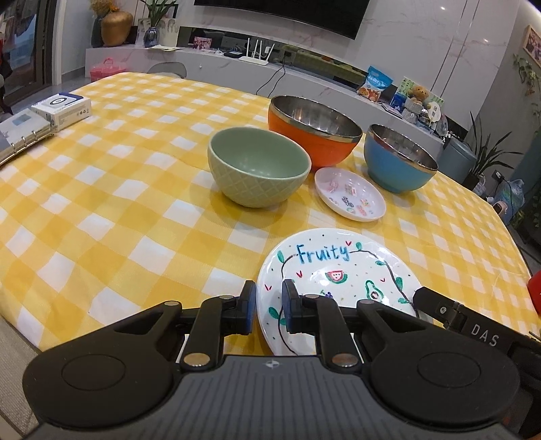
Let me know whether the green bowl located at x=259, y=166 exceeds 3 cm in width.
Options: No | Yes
Yes
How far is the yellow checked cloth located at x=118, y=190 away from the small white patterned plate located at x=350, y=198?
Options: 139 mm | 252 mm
252 mm
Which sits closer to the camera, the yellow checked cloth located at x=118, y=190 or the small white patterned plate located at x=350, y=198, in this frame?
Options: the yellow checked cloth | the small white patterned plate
the yellow checked cloth
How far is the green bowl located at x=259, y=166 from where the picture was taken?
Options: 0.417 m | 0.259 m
0.259 m
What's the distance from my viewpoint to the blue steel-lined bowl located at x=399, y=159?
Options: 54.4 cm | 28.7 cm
28.7 cm
